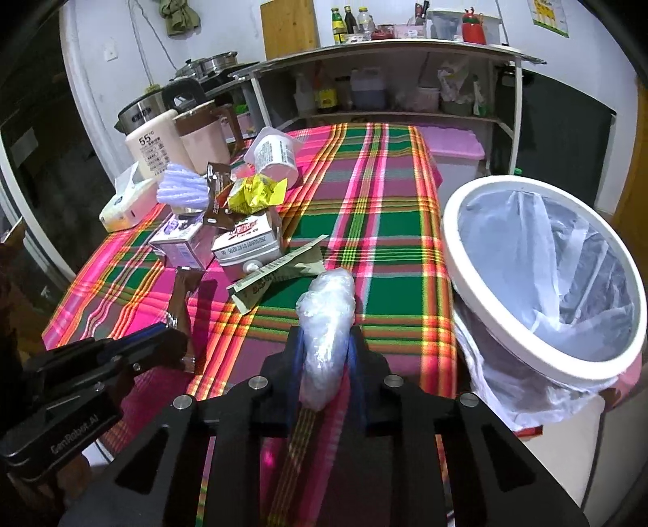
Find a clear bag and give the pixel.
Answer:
(543, 279)

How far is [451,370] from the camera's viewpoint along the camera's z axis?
0.118 m

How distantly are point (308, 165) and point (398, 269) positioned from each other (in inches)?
9.00

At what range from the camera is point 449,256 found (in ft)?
0.529

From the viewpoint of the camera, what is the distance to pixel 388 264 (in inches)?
6.92

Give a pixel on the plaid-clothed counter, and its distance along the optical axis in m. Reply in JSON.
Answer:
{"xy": [388, 211], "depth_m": 0.218}

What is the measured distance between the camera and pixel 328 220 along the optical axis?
0.747 feet

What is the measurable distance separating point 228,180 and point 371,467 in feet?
0.812

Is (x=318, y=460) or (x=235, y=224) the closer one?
(x=318, y=460)

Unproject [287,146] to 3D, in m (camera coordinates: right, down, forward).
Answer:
(-0.042, -0.155, 0.276)

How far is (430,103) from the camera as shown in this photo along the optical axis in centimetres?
83.9

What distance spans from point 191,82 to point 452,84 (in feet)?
3.189

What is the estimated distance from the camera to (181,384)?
13.9 cm

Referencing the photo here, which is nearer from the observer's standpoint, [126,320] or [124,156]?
[126,320]

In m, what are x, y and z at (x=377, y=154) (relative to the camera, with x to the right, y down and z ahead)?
(0.076, -0.162, 0.310)

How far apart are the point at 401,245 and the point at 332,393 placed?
0.125 metres

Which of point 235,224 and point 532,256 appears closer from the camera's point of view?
point 235,224

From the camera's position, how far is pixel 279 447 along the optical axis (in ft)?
0.348

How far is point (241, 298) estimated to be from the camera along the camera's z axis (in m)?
0.177
